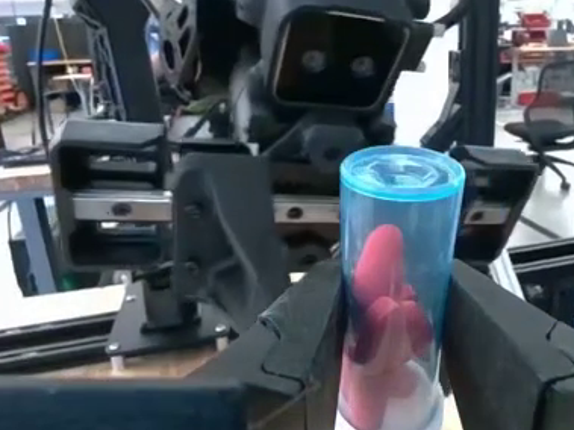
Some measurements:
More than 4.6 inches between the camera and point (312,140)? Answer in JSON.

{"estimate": true}

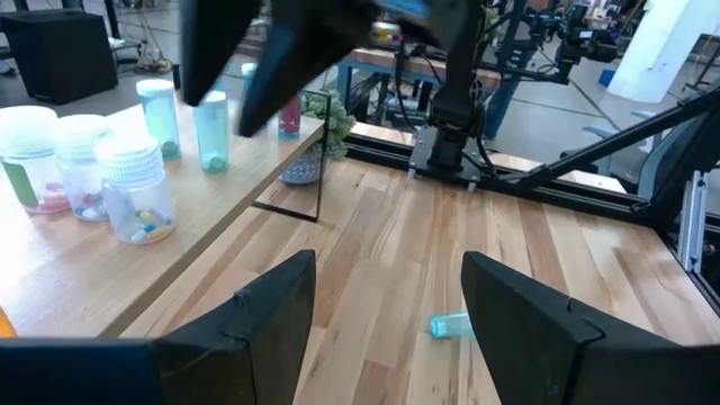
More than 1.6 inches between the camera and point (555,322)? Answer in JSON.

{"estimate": true}

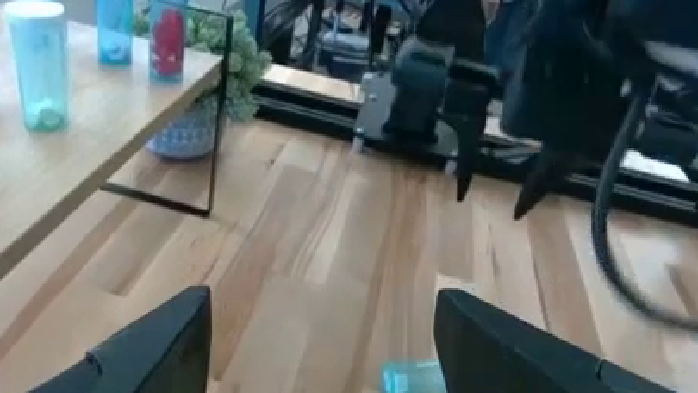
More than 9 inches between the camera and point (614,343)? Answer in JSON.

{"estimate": true}

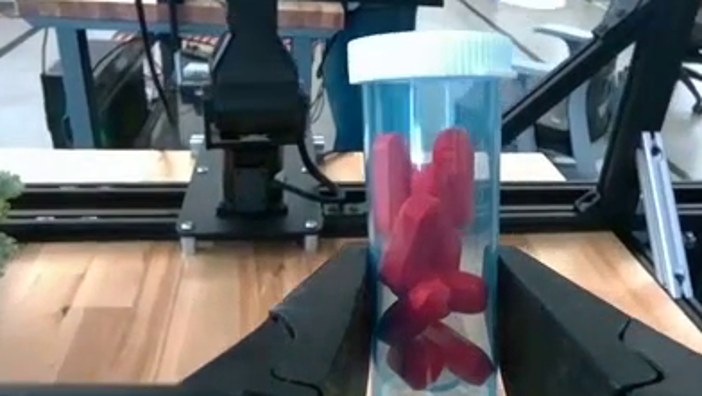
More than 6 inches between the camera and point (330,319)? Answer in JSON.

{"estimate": false}

